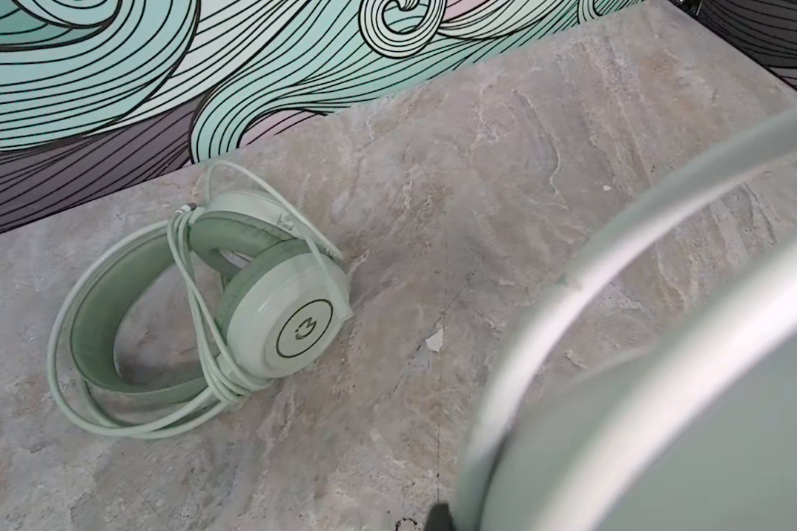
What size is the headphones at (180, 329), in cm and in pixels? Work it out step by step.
Physical size ≈ 24.5 cm
Edge pixels: (71, 420), (310, 223)
Size in pixels = sqrt((310 - 71)^2 + (420 - 223)^2) = 310 px
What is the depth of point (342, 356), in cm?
43.0
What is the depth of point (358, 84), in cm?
62.5
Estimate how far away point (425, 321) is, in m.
0.45
